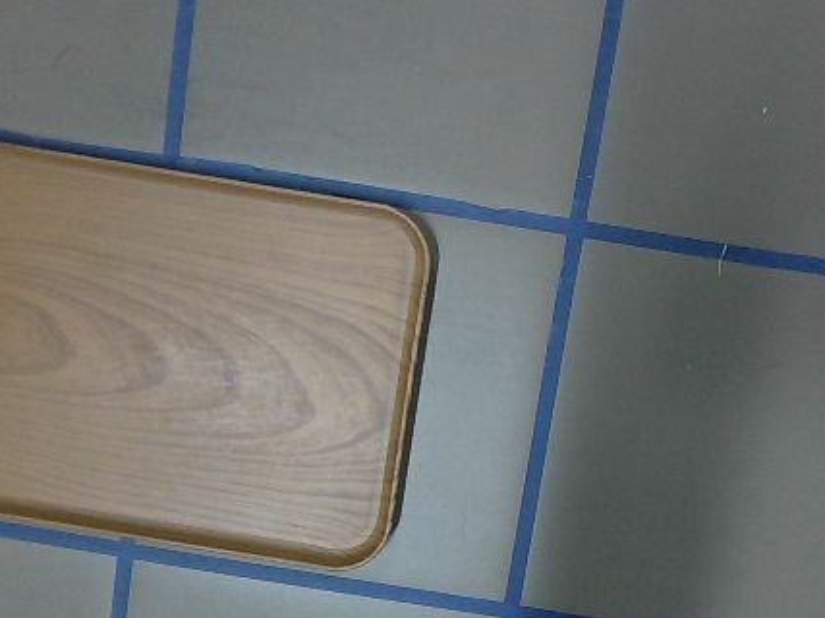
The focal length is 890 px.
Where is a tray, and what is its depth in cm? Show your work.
Pixel: (165, 356)
Edge pixels: (124, 534), (180, 174)
Span in the image = √((180 − 124)² + (534 − 174)²) = 364 px
Real span ≈ 22.3 cm
Depth = focal length × real span ÷ span in the image = 890 × 22.3 ÷ 364 = 54.5 cm
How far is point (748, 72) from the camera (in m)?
0.516
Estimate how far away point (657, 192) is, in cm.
52.5
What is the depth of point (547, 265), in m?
0.531
